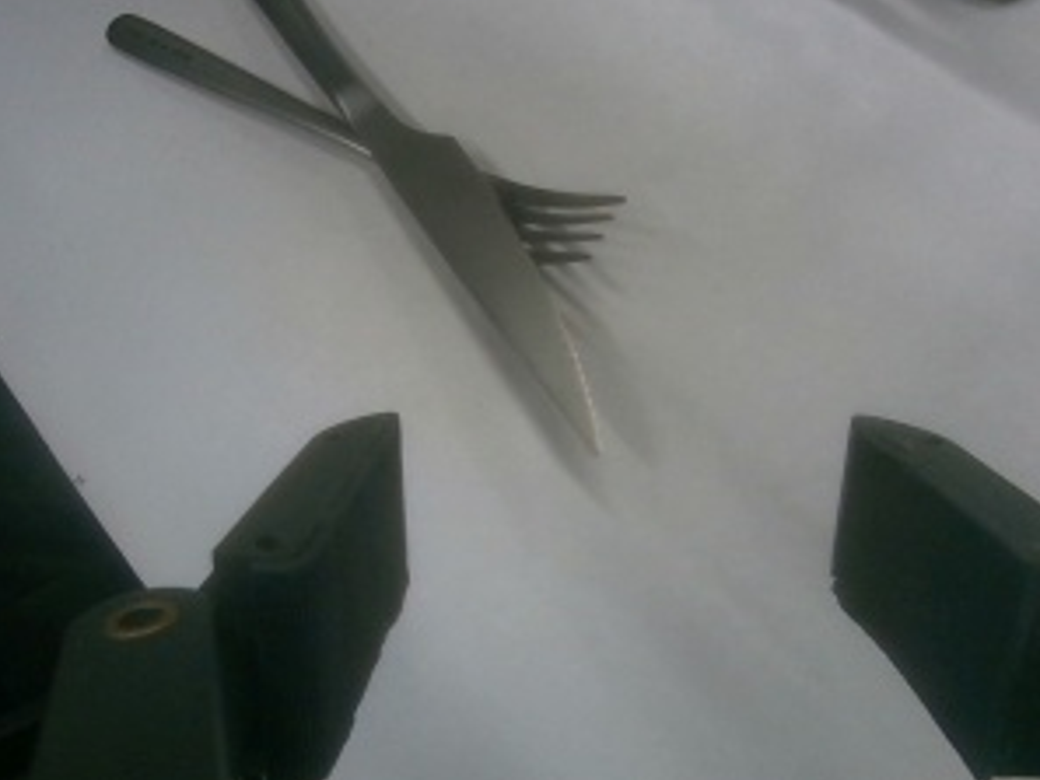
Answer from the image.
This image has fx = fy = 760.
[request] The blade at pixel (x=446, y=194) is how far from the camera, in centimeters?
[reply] Approximately 19.6 centimeters.
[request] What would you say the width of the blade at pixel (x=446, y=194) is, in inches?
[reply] Approximately 0.6 inches.
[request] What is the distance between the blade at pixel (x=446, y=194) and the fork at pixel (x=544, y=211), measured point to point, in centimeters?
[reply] Approximately 2.6 centimeters.
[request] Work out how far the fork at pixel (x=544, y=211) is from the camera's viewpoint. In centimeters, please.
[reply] Approximately 20.3 centimeters.
